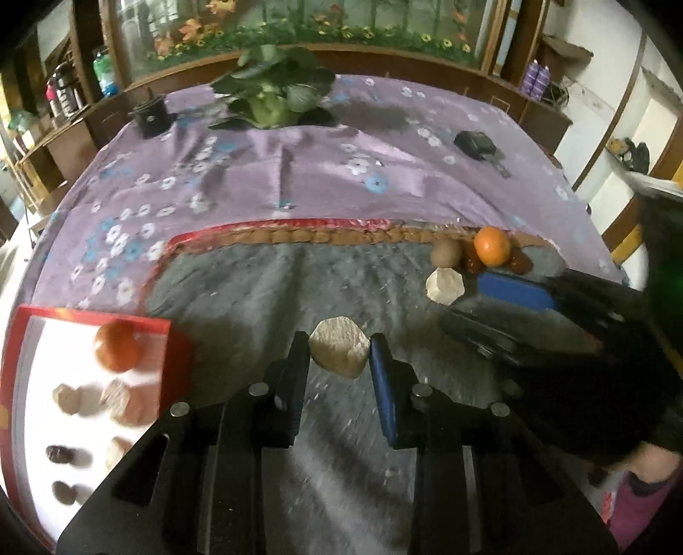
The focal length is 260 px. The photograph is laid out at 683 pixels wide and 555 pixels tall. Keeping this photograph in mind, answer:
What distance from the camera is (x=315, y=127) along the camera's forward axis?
0.278 metres

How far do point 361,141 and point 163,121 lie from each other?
0.333 m

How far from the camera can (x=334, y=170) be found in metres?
0.250

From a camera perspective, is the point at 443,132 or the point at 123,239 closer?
the point at 123,239

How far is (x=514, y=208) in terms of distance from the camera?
25.3cm

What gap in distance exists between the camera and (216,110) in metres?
0.238

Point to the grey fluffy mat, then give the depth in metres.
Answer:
(265, 295), 0.170 metres

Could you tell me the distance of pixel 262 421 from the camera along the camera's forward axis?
0.225 ft

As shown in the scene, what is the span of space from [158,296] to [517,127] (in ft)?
2.168

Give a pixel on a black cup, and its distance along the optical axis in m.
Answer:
[152, 118], 0.285 m

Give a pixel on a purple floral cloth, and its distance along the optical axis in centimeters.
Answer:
(325, 162), 25.7 centimeters

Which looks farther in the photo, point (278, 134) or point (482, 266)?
point (278, 134)

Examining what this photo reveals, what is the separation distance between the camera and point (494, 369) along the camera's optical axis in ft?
0.510

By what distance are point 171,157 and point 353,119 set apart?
257 millimetres

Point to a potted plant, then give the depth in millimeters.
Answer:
(273, 92), 251 millimeters

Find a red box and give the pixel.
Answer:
(98,318)

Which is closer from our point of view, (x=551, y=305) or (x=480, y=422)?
(x=480, y=422)

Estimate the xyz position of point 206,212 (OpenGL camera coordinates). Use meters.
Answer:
(-0.123, 0.062, -0.217)

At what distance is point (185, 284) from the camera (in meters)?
0.169

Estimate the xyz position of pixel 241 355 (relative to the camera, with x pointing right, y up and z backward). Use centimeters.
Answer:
(-6.0, -4.7, -15.0)

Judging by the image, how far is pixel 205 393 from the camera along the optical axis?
13.5cm

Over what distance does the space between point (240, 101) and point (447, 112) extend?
0.356 m
